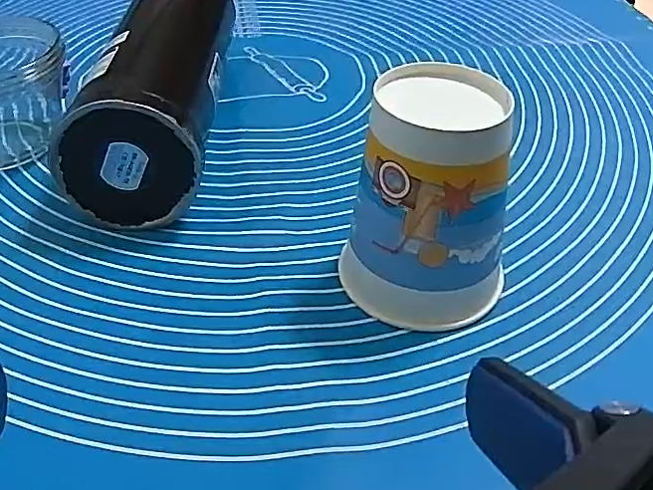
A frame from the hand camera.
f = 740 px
**Question:** Which way in the image would the paper cup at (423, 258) need to slide to cover the black tumbler, left or right?
**Answer:** left

**Question:** From the camera's view, which of right or left makes the statement 'the black tumbler lies to the ___ of the paper cup' untrue?
**Answer:** right

